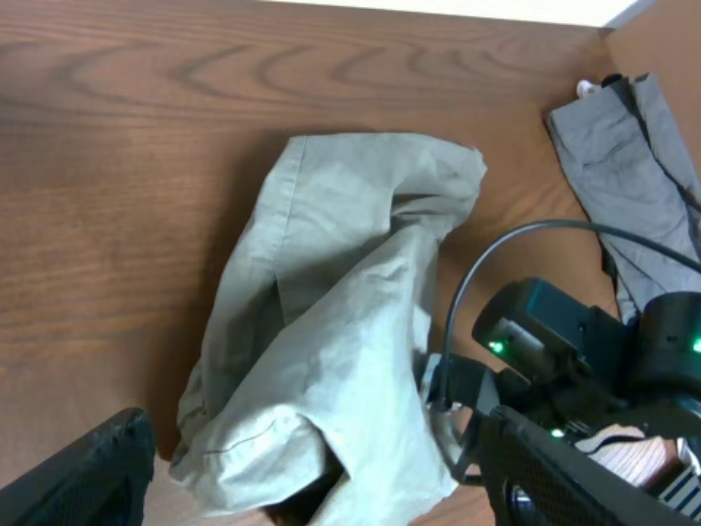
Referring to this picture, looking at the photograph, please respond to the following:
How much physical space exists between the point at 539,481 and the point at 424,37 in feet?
2.369

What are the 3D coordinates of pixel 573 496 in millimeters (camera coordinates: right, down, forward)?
(31, 33, 68)

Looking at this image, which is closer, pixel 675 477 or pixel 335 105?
pixel 335 105

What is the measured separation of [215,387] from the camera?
1.203ft

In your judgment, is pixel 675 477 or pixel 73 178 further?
pixel 675 477

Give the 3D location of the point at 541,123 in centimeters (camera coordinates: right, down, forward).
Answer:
(30.4, -22.4, 78.0)

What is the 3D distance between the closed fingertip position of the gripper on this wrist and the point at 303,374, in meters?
0.233

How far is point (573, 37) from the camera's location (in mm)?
915

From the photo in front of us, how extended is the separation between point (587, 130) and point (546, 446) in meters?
0.814

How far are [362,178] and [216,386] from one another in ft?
0.754

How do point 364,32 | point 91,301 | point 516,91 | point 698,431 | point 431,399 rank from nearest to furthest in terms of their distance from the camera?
point 698,431 < point 91,301 < point 431,399 < point 364,32 < point 516,91

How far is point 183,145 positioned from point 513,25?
642 millimetres

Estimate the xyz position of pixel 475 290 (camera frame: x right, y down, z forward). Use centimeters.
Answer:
(15.5, 3.4, 60.4)

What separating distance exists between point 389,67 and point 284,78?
16.6 centimetres

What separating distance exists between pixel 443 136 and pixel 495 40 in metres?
0.254

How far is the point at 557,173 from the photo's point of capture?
2.501 feet

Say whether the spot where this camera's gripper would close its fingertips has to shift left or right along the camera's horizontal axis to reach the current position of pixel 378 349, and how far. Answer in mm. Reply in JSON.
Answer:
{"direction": "right", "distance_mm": 28}

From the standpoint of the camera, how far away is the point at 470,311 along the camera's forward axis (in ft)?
1.932

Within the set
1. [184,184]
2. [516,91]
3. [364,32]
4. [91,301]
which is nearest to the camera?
[91,301]

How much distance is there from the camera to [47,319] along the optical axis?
35.9cm

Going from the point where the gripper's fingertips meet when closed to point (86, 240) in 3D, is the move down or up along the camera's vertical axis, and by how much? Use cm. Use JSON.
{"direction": "up", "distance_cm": 5.3}

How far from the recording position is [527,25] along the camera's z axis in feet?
2.783

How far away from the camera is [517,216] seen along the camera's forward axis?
26.92 inches

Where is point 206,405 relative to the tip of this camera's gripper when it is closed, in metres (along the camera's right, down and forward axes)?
(-0.105, 0.077, 0.266)

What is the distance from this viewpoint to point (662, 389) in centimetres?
29.7

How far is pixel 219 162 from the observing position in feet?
1.556

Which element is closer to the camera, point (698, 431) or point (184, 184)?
point (698, 431)
